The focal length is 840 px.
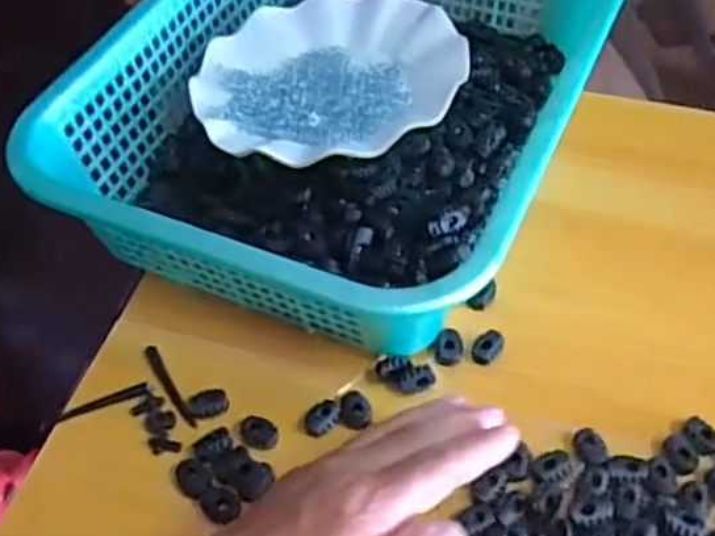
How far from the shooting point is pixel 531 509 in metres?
0.438

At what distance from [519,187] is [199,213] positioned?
216 millimetres

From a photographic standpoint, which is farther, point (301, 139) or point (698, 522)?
point (301, 139)

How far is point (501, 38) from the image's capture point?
2.181ft

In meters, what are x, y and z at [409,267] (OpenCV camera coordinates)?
(0.031, 0.000, 0.502)

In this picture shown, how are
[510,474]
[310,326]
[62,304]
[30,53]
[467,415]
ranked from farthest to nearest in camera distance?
[62,304] → [30,53] → [310,326] → [510,474] → [467,415]

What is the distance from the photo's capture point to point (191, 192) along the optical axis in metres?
0.579

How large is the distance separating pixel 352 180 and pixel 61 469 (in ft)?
0.787

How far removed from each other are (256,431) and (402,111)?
8.84 inches

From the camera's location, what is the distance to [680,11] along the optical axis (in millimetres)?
1273

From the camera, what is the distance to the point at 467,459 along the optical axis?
0.365 metres

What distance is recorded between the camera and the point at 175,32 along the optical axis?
0.601 meters

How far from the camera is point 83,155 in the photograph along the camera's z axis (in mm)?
545

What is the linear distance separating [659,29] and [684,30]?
0.038 metres

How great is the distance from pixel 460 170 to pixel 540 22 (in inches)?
8.06

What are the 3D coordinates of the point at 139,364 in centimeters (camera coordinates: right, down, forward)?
(-13.1, 5.8, 50.8)

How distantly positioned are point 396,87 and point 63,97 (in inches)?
8.33

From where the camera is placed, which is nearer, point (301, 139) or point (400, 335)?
point (400, 335)

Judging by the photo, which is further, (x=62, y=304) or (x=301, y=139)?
(x=62, y=304)

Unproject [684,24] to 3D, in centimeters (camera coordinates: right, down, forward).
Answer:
(50.6, -37.8, 128.9)

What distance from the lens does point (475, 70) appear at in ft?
2.022

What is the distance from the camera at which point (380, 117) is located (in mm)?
539

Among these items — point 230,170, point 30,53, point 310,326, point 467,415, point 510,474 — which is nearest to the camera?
point 467,415
